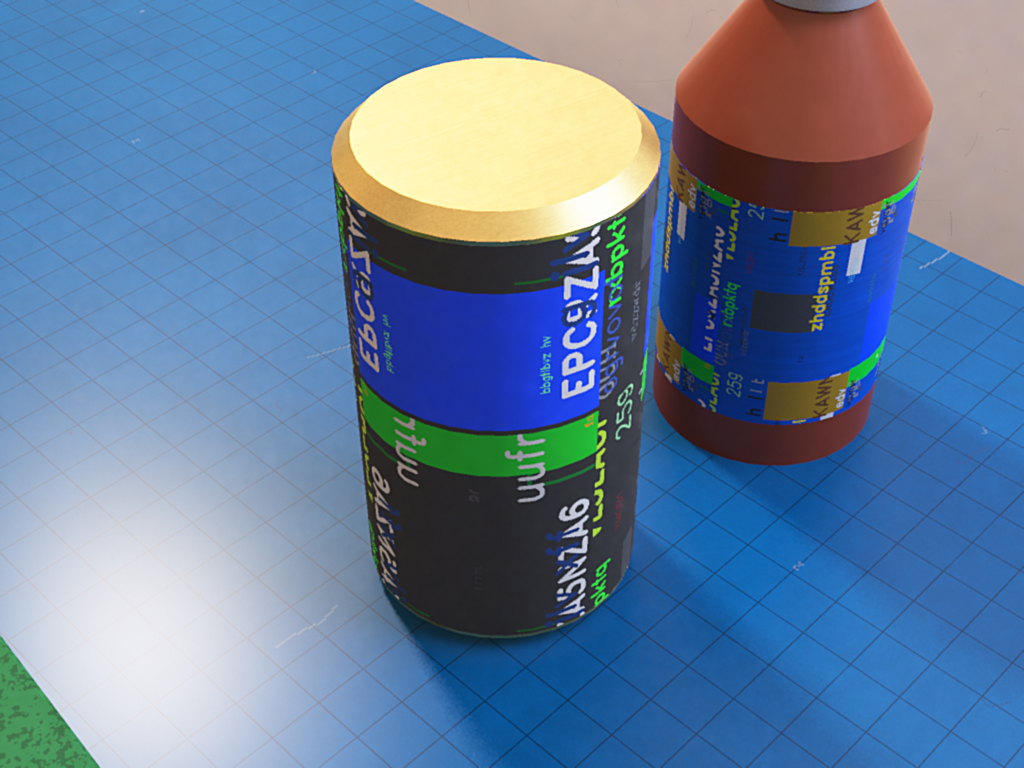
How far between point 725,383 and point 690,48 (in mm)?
366

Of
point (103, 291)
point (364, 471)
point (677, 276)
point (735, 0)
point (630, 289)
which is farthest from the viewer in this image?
point (735, 0)

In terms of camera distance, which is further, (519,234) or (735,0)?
(735,0)

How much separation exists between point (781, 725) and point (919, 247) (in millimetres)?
197

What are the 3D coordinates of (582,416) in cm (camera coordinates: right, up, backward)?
(1.5, -0.7, -30.0)

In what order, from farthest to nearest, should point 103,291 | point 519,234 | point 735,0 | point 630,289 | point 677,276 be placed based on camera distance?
point 735,0 > point 103,291 > point 677,276 > point 630,289 > point 519,234

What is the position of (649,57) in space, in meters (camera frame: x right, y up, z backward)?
(0.069, 0.164, -0.724)

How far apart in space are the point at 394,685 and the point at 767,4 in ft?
0.584

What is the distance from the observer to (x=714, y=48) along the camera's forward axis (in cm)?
34.1

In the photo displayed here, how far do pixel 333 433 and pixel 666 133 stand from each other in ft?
0.619

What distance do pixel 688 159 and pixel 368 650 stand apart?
14.0 cm

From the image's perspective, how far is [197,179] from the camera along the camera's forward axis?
49.7cm

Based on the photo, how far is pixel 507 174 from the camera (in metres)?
0.275

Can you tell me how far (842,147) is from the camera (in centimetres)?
32.6

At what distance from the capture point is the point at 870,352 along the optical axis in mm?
375

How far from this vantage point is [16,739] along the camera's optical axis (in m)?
0.288

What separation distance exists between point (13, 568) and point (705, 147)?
7.88 inches

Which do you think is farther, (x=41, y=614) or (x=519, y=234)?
(x=41, y=614)

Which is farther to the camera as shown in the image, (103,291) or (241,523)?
(103,291)

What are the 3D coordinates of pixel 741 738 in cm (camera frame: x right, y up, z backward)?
(5.1, -7.9, -32.3)

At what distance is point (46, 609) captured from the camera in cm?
35.3

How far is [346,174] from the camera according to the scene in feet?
0.918

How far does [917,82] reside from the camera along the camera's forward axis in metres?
0.339
